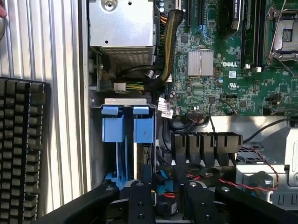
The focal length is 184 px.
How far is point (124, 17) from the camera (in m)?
0.178
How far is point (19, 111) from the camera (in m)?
0.317
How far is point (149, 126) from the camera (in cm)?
19.8
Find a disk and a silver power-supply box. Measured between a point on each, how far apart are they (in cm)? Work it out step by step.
Disk: at (143, 130), depth ≈ 19.8 cm
Silver power-supply box: at (121, 27), depth ≈ 17.9 cm
Offset across the image ≈ 10.5 cm
Depth offset = 19.8 − 17.9 = 1.9 cm
Distance = √(offset across the image² + depth offset²) = √(10.5² + 1.9²) = 10.7 cm
